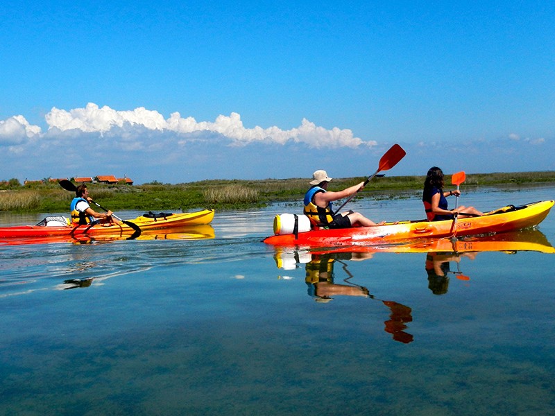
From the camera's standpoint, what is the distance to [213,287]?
6.96 metres

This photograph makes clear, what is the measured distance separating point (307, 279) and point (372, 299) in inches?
60.2

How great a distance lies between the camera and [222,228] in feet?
51.2

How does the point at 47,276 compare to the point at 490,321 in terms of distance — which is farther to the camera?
the point at 47,276

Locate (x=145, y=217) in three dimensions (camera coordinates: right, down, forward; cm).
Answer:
(-362, 26, 1527)

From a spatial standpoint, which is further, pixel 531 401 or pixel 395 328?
pixel 395 328

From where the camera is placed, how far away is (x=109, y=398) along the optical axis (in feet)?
11.9

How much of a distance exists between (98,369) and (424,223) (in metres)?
7.25

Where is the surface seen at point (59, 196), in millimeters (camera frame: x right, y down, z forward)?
(-13803, -724, 35219)

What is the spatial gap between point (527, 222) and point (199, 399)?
9.72 metres

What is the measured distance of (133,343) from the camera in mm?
4676

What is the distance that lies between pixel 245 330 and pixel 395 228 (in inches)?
223

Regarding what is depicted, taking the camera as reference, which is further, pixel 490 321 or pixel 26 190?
pixel 26 190

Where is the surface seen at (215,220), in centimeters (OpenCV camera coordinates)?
(-214, 42, 1917)

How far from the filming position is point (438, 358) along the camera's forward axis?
405cm

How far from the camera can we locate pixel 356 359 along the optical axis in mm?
4098

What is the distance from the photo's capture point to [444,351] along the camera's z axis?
4.16 metres

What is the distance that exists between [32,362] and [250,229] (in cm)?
1046

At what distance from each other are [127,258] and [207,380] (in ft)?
20.4

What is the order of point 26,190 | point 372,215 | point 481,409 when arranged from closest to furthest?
point 481,409
point 372,215
point 26,190

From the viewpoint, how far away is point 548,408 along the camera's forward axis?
3.21 m

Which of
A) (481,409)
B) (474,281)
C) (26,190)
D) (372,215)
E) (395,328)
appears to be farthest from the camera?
(26,190)

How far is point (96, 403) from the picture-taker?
356 centimetres
